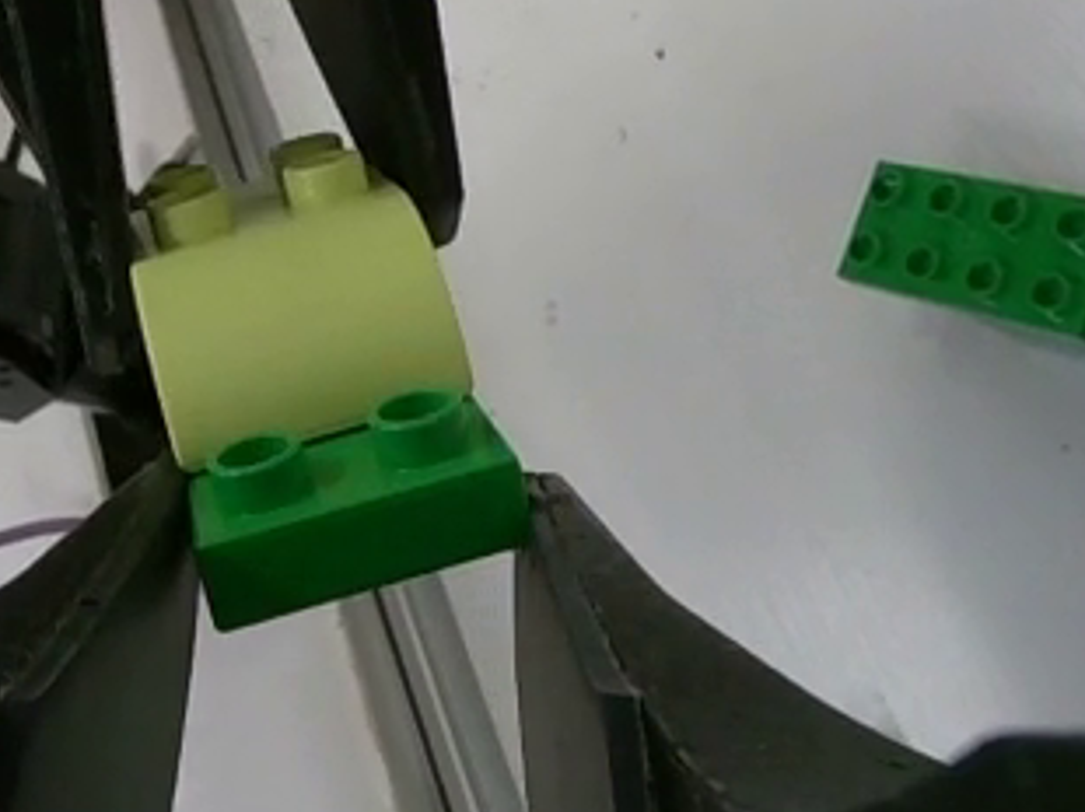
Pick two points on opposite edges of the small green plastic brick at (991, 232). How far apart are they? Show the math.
True size ~ 3.0 cm
Opposite edges: (972, 309), (1004, 183)
Size in pixels = sqrt((1004 - 972)**2 + (309 - 183)**2) = 130 px
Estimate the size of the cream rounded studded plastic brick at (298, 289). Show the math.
True size ~ 3.2 cm
Opposite edges: (144, 330), (435, 253)
Size in pixels = sqrt((435 - 144)**2 + (330 - 253)**2) = 301 px
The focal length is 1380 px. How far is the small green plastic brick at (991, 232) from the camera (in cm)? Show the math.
Distance = focal length * true size / size in pixels = 1380 * 3.0 / 130 = 31.8 cm
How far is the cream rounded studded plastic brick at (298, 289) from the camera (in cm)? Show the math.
Distance = focal length * true size / size in pixels = 1380 * 3.2 / 301 = 14.7 cm
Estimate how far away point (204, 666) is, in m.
0.547
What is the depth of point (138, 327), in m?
0.157
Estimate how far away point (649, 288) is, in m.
0.435
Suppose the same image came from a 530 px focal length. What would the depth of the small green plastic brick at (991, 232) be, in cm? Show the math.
Distance = focal length * true size / size in pixels = 530 * 3.0 / 130 = 12.2 cm
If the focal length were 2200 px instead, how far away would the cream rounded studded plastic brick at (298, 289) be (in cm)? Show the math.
Distance = focal length * true size / size in pixels = 2200 * 3.2 / 301 = 23.4 cm
